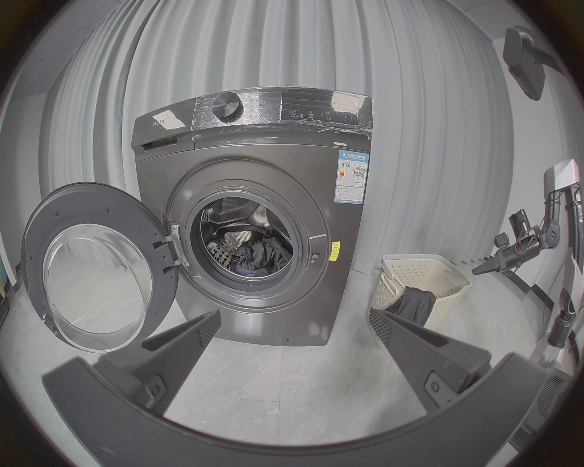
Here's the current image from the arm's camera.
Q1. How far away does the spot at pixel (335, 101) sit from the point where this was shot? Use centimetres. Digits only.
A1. 25.1

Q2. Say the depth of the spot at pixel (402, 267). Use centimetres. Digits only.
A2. 63.5

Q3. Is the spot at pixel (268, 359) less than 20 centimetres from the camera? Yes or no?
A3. No.

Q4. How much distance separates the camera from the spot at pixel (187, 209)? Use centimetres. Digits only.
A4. 35.8

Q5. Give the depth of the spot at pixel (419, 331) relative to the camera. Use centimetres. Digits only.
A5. 5.5

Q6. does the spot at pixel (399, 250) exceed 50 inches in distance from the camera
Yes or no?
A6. No.

